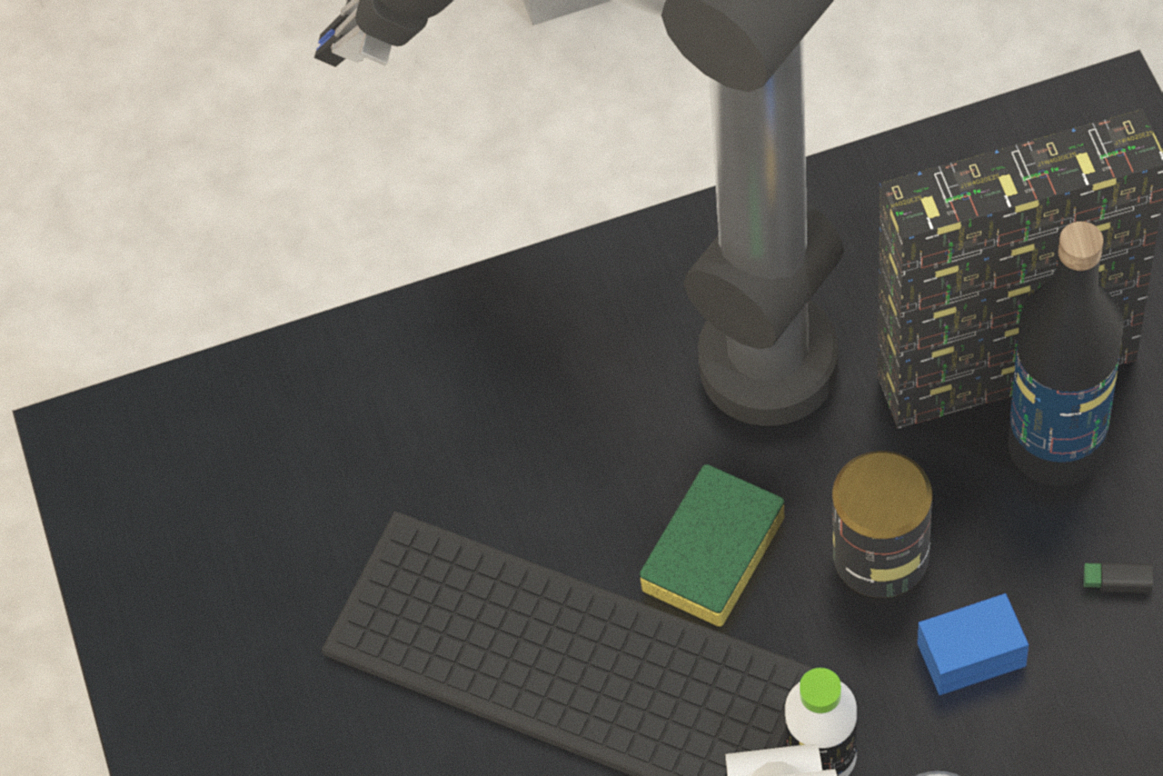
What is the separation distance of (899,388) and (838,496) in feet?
0.44

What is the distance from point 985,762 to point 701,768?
8.35 inches

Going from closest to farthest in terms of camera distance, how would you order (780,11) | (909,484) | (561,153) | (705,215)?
(780,11) → (909,484) → (705,215) → (561,153)

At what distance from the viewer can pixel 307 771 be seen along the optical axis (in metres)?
2.30

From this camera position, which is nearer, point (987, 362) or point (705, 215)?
point (987, 362)

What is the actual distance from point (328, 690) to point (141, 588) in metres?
0.18

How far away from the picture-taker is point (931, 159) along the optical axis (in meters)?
2.53

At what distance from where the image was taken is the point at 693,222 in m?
2.52

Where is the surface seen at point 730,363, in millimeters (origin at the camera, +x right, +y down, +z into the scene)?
(118, -19, 2409)

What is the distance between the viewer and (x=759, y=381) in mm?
2399

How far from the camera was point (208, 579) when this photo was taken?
239.0cm

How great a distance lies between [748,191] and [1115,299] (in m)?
0.34

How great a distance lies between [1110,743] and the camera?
2.26 metres

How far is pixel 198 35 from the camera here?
372.0 centimetres

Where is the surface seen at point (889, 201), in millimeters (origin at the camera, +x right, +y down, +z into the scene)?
(222, -134, 2178)

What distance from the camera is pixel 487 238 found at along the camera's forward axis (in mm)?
3541

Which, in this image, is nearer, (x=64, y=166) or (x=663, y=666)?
(x=663, y=666)
